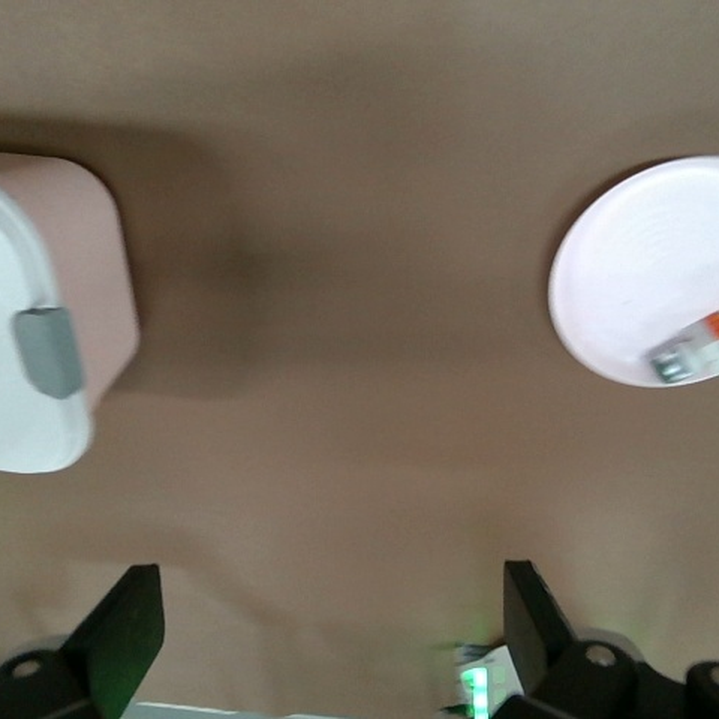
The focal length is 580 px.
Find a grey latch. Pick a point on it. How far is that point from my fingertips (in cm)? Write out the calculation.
Where the fingertips would meet: at (333, 572), depth ~ 16.4 cm
Grey latch: at (44, 330), depth ~ 36.8 cm
Ahead = object depth - fingertip depth = 36.8 - 16.4 = 20.4 cm
Right of the fingertips ~ -19.9 cm
Down from the fingertips ~ -8.0 cm
Straight-line distance = sqrt(ahead**2 + right**2 + down**2) = sqrt(20.4**2 + (-19.9)**2 + (-8.0)**2) = 29.6 cm
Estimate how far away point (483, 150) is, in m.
0.427
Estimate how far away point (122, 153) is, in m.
0.467
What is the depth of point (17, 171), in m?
0.399
